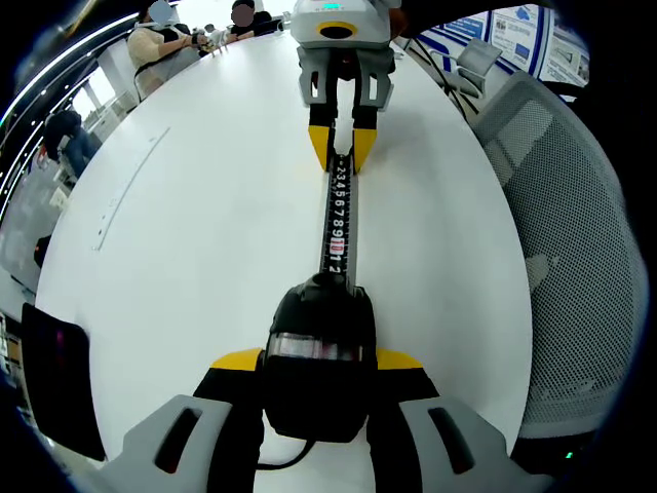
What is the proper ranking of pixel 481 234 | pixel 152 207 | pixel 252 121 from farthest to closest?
pixel 252 121, pixel 152 207, pixel 481 234

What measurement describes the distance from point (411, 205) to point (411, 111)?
19.4 centimetres

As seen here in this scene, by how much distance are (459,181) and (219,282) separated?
274 millimetres

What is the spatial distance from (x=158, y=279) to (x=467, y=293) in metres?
0.305

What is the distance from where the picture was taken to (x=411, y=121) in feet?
0.842

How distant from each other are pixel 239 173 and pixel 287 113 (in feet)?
0.442

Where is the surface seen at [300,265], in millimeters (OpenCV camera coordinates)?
(-20, 13, 181)

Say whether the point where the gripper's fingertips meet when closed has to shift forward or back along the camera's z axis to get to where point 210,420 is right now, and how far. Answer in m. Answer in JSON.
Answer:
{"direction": "back", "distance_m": 0.070}

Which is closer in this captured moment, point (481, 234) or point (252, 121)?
point (481, 234)

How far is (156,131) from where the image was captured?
346 mm

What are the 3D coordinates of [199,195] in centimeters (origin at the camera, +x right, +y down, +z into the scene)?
(-14.9, -6.5, 22.6)

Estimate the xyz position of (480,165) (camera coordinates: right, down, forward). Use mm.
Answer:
(207, -111, 216)

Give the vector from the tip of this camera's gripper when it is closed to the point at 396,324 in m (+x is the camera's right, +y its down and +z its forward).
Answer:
(0.053, -0.001, 0.039)

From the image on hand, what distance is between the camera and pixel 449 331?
0.148 meters

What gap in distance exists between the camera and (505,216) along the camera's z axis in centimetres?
18.4

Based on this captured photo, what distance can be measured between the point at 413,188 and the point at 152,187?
0.361 meters

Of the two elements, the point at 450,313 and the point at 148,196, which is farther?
the point at 148,196

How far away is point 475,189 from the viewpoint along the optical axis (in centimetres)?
20.1

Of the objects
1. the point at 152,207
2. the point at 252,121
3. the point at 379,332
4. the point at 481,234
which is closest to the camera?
the point at 379,332

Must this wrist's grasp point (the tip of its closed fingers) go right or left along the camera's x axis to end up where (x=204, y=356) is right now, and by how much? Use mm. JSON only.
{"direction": "left", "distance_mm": 106}

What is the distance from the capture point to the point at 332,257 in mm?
177

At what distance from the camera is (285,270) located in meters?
0.180

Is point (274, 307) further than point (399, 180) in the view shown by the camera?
No

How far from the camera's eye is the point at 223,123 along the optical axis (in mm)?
296

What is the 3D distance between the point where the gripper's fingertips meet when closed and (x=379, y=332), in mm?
54

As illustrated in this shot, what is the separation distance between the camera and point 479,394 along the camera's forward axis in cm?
12.1

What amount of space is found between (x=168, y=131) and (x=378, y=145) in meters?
0.428
